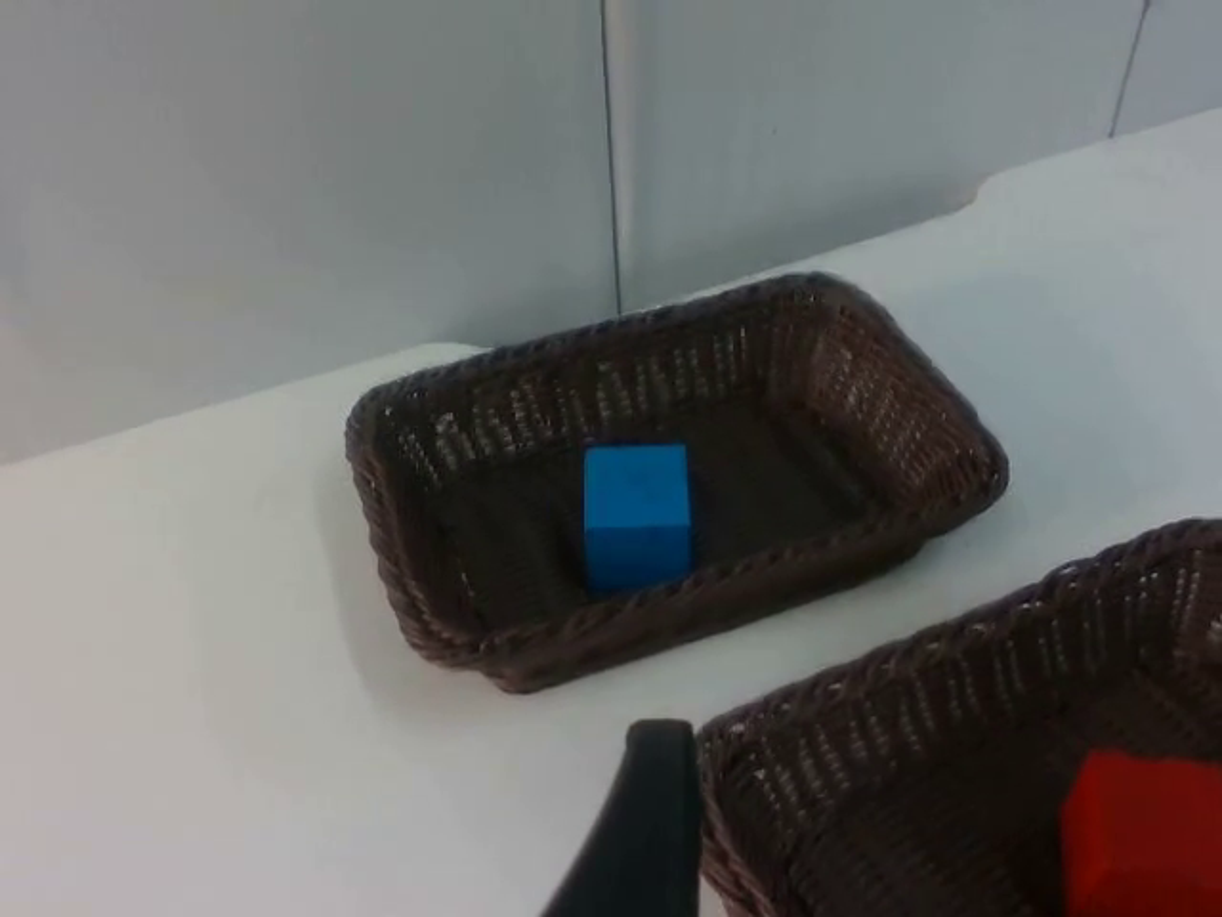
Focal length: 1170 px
Prompt: To bring the camera into contact with one of the wicker weave near column 837, row 453 or the red cube near column 1138, row 820, which needs less travel?
Response: the red cube

Prompt: If the gripper always grabs whichever remaining object is closest to the camera, would it grab the red cube near column 1138, row 820 earlier than the wicker weave near column 837, row 453?
Response: yes

Prompt: Split the photo with one vertical cut so the red cube near column 1138, row 820 and the blue cube near column 638, row 507 land in different parts: is the red cube near column 1138, row 820 in the right or left part?
Response: right

Prompt: Suppose the red cube near column 1138, row 820 stays put and the blue cube near column 638, row 507 is blown away from it. Would the blue cube near column 638, row 507 drift to the right in the photo?
Response: no

Prompt: If this image were displayed normally, would the wicker weave near column 837, row 453 show up on the left or right half?
Response: right

